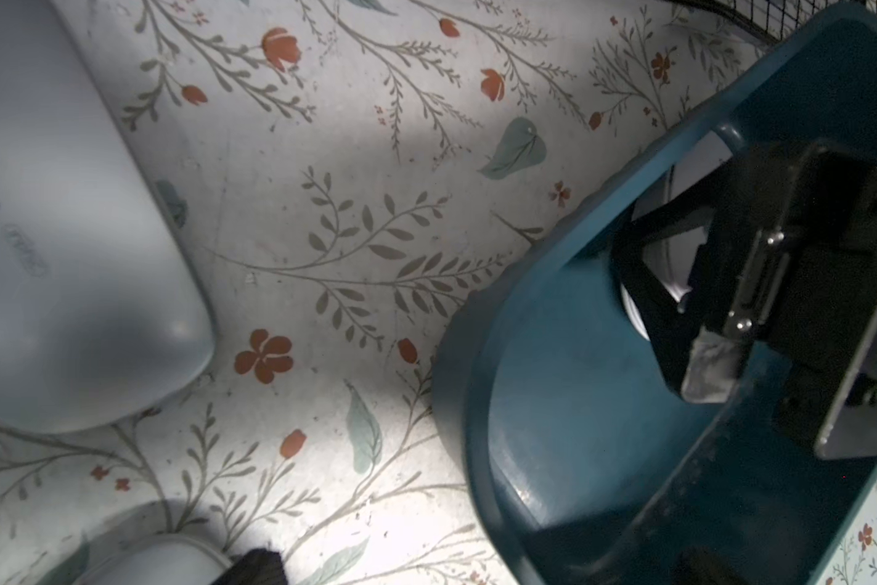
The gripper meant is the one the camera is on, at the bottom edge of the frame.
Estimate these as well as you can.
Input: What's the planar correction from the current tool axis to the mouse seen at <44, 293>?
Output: You'd move 98 mm left and 53 mm up.
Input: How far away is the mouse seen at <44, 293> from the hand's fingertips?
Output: Looks like 114 mm.
